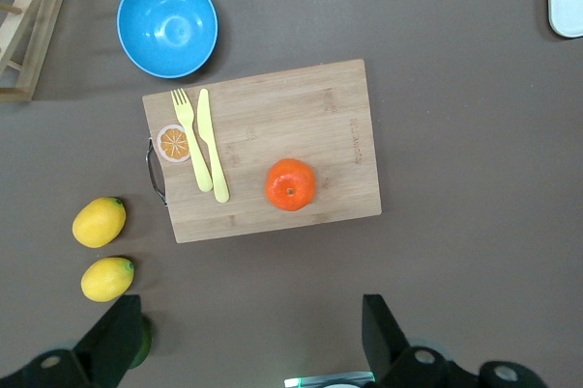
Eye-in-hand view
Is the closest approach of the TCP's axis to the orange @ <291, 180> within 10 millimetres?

No

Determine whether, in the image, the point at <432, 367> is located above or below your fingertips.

Below

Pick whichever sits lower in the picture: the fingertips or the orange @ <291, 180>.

The fingertips

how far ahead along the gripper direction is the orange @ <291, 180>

Approximately 348 millimetres

